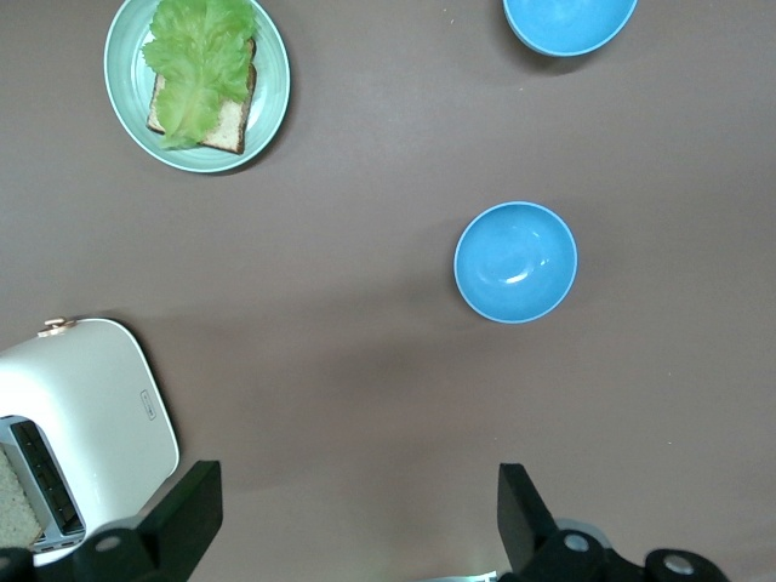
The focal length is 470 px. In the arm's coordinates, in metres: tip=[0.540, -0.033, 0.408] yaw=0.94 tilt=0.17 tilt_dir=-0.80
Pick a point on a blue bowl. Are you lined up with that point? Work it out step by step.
Blue bowl: pixel (515, 254)
Where the gripper would land: (392, 261)
Error right in the picture ≈ 0.144 m
Error up in the picture ≈ 0.008 m
Picture right, in the arm's axes = (cos(yaw), sin(yaw)) = (cos(0.94), sin(0.94)) = (0.590, 0.808)
Picture up, in the arm's axes = (-sin(yaw), cos(yaw)) = (-0.808, 0.590)
Move = error right · picture right + error up · picture up = 0.144 · (0.590, 0.808) + 0.008 · (-0.808, 0.590) = (0.078, 0.121) m
New position = tip + move = (0.540, -0.033) + (0.078, 0.121) = (0.618, 0.088) m
Length of the move = √(0.078² + 0.121²) = 0.144 m
Lined up (within 0.02 m)? 0.144 ≥ 0.02, so no
